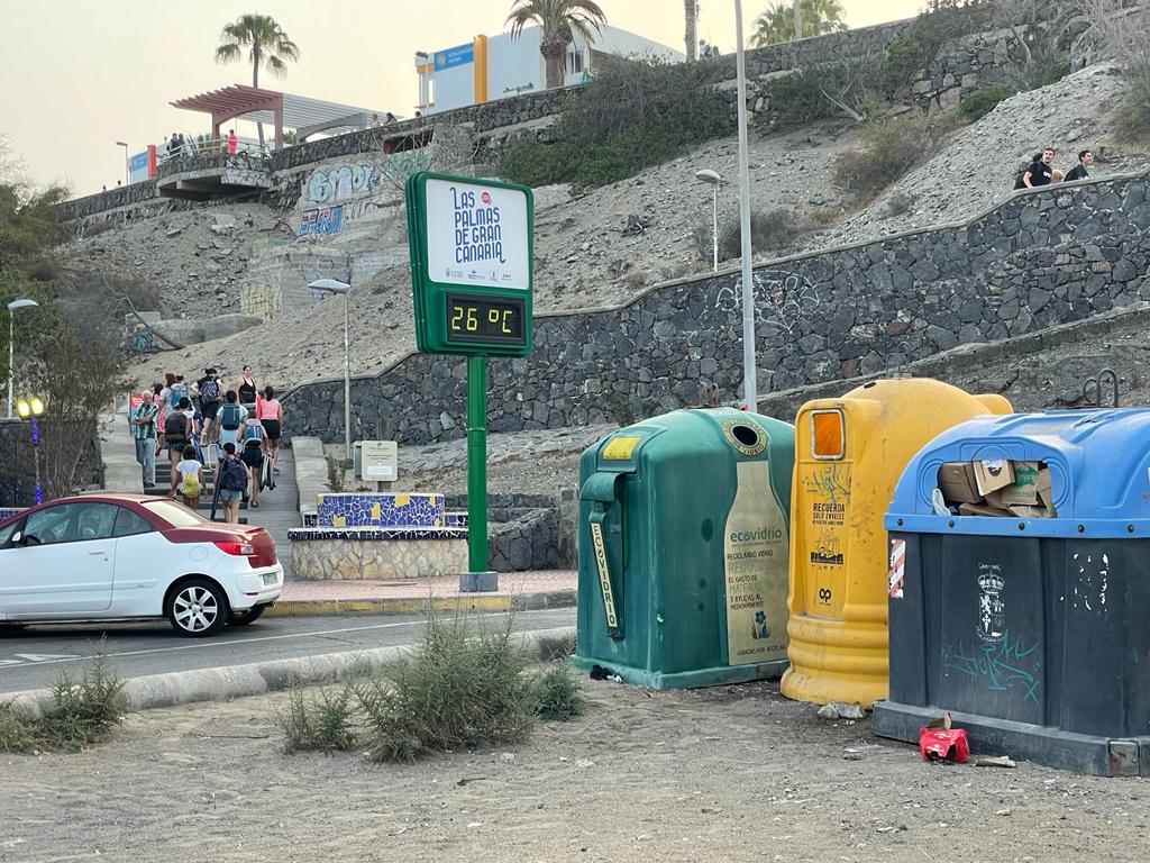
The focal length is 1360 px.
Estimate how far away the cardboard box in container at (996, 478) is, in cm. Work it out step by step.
Endpoints: (974, 477), (1014, 477)
Physical size ≈ 18.9 cm
Size in the image = 1014 - 974 = 40 px
Distance = focal length × physical size / size in the image = 1360 × 18.9 / 40 = 642.6 cm
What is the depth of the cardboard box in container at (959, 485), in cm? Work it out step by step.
Endpoints: (937, 482), (976, 482)
Physical size ≈ 19.1 cm
Size in the image = 976 - 937 = 39 px
Distance = focal length × physical size / size in the image = 1360 × 19.1 / 39 = 666.1 cm
